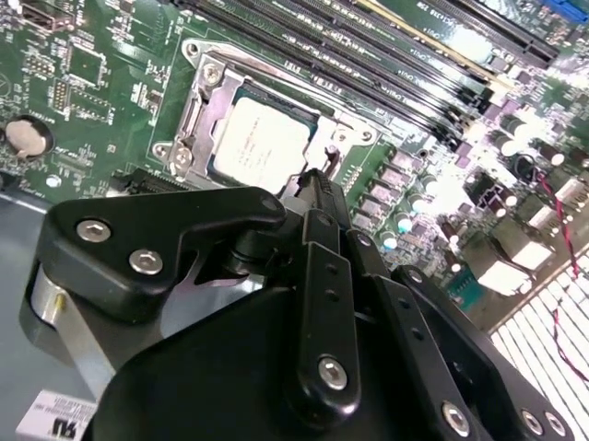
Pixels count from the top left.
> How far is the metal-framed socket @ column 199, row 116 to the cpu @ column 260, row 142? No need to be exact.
0.03 m
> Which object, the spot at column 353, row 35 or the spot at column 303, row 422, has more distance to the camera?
The spot at column 353, row 35
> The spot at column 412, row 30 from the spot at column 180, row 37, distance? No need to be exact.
0.11 m
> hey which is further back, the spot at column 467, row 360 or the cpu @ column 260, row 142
The cpu @ column 260, row 142
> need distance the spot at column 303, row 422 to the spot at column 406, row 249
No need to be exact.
0.18 m
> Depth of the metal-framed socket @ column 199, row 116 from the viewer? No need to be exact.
0.18 m
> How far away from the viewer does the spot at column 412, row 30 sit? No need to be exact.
0.16 m
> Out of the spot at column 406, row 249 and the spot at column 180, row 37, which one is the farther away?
The spot at column 406, row 249
